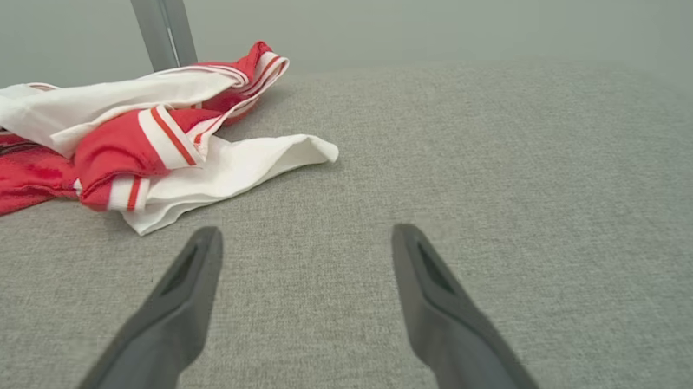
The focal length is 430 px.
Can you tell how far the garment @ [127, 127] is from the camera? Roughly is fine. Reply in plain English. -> The depth of the garment @ [127, 127] is 21 cm.
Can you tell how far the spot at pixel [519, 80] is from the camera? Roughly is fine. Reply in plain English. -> The depth of the spot at pixel [519, 80] is 34 cm.
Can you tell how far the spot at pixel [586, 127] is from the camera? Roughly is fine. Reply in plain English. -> The depth of the spot at pixel [586, 127] is 29 cm.
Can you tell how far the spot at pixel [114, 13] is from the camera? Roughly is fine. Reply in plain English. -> The depth of the spot at pixel [114, 13] is 51 cm.
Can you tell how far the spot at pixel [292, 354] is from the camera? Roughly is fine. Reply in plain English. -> The depth of the spot at pixel [292, 354] is 16 cm.
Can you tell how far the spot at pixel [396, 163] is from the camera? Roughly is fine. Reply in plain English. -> The depth of the spot at pixel [396, 163] is 26 cm.
